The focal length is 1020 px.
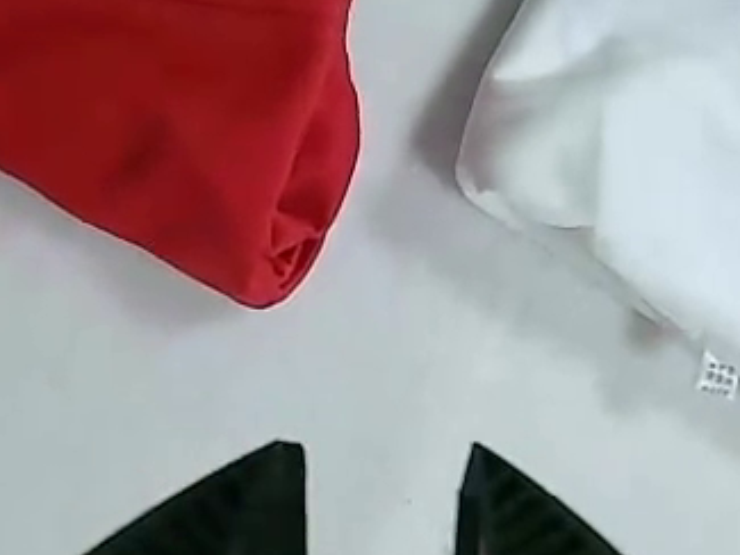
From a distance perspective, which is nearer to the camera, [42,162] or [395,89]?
[42,162]

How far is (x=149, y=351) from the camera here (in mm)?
281

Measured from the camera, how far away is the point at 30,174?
0.855 feet

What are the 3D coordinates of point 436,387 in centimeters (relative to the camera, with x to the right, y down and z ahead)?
(2.0, 3.3, 30.4)

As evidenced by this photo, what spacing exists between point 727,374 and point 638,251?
5.4 cm

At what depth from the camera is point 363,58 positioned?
309 mm

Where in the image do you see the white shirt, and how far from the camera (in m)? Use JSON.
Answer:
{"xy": [736, 130], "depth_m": 0.323}

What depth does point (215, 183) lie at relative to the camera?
256 millimetres

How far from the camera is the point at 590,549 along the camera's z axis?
0.11m

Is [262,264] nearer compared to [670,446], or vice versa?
[262,264]

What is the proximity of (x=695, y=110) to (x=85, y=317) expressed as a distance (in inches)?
7.51

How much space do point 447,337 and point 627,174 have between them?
0.07 metres

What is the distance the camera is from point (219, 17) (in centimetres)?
26.2

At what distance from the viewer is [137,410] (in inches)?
10.96

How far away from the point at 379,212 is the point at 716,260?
0.327 ft

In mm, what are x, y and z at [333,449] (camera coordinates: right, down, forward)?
(-11, 50, 293)

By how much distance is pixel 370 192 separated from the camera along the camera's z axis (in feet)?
1.00
